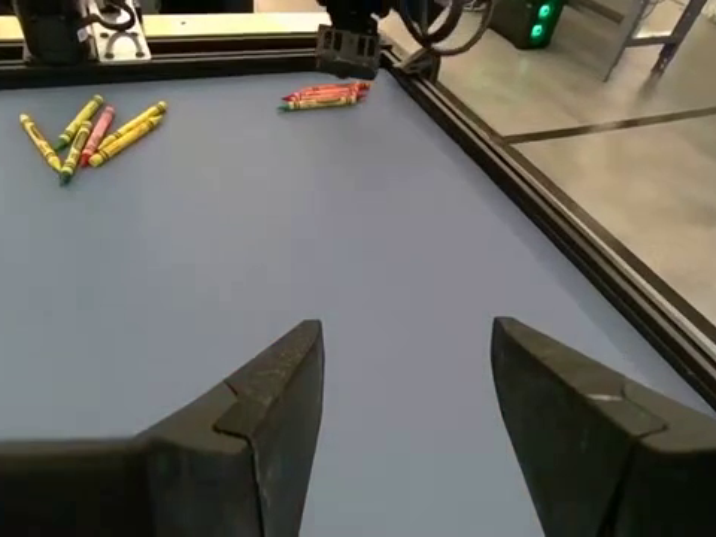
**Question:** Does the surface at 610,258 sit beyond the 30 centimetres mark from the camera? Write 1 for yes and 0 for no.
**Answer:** 1

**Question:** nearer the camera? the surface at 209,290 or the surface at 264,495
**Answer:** surface at 264,495

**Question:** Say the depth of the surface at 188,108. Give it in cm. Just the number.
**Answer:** 49.8

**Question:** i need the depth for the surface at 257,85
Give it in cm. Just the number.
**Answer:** 55.2

